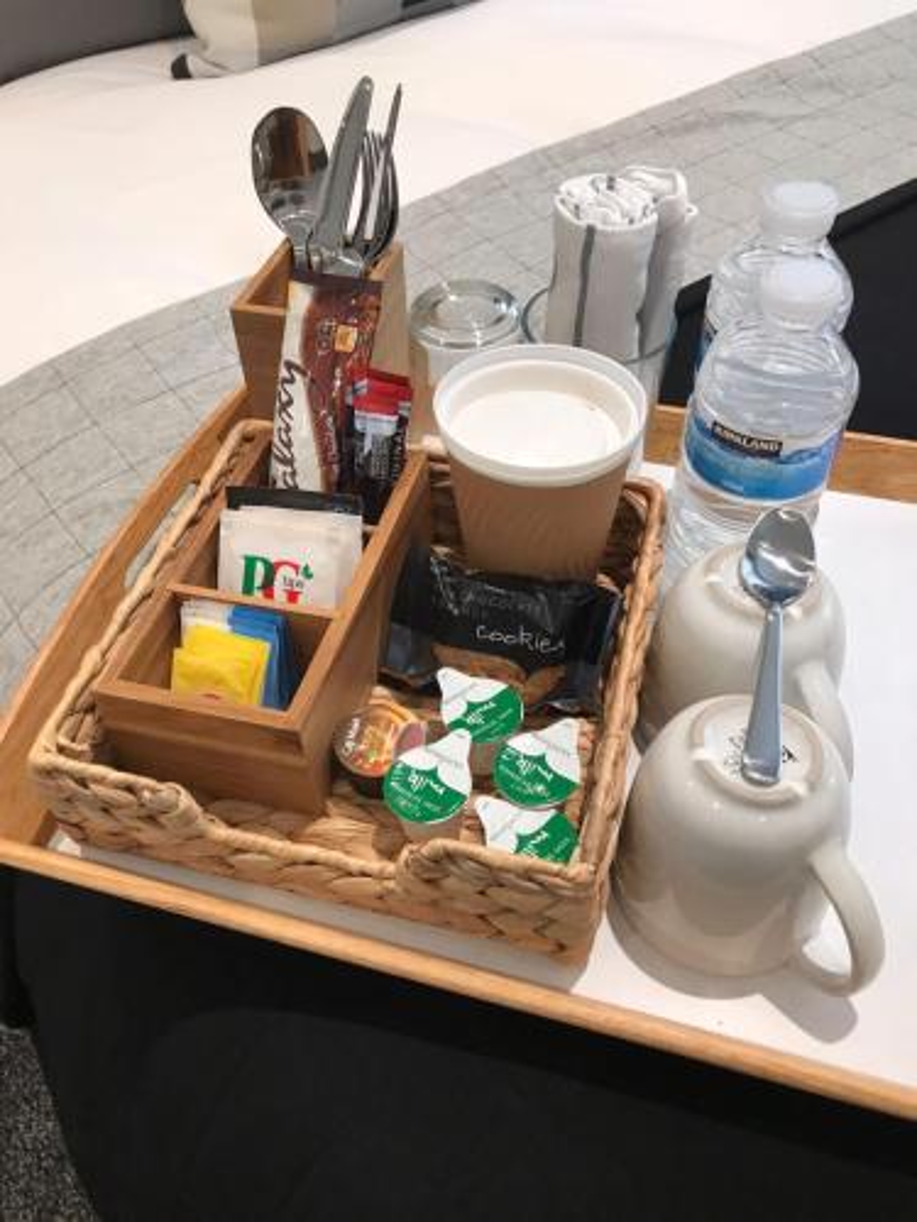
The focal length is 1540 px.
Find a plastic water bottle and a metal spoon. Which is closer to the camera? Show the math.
Plastic water bottle: pixel (764, 414), depth ≈ 67.2 cm
Metal spoon: pixel (773, 590), depth ≈ 53.7 cm
Comparison: 53.7 < 67.2
Answer: metal spoon
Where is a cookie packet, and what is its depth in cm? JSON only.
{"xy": [502, 629], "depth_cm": 59.0}
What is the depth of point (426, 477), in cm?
62.3
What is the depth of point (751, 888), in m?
0.490
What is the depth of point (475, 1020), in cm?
55.6
